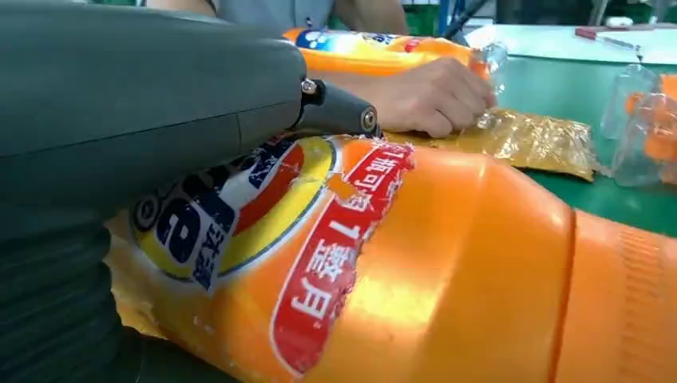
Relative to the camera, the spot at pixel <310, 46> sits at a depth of 46cm.
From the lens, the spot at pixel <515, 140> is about 29cm away.
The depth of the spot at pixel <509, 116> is 33cm.
